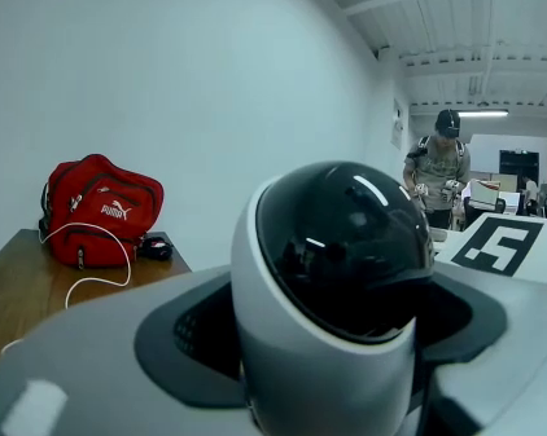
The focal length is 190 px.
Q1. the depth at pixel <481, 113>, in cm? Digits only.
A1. 190.2

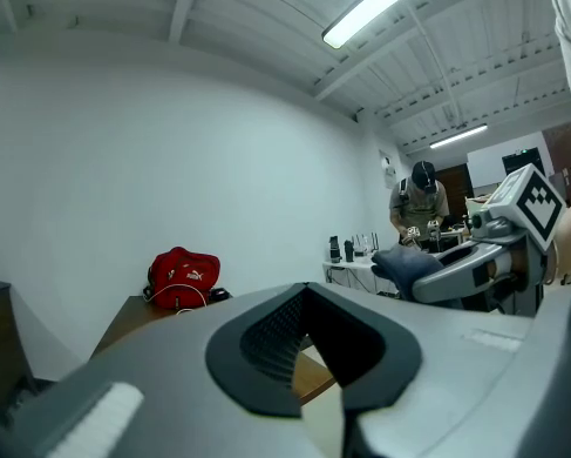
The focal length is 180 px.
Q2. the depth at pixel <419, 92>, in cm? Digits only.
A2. 182.0

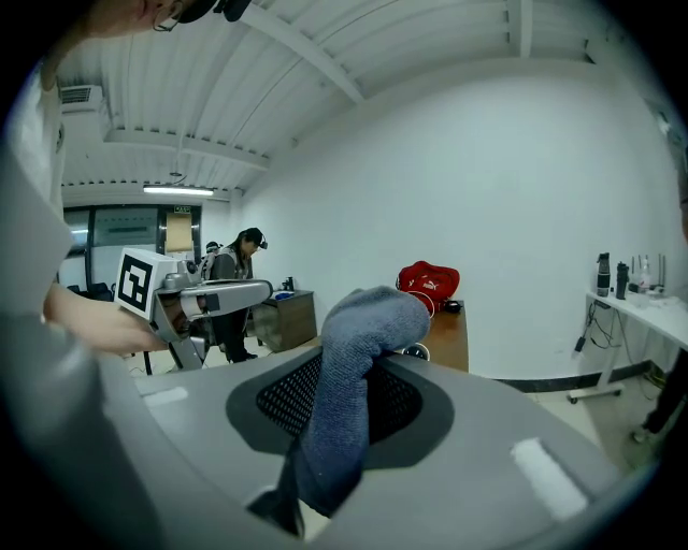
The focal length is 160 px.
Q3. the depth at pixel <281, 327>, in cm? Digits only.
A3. 157.2

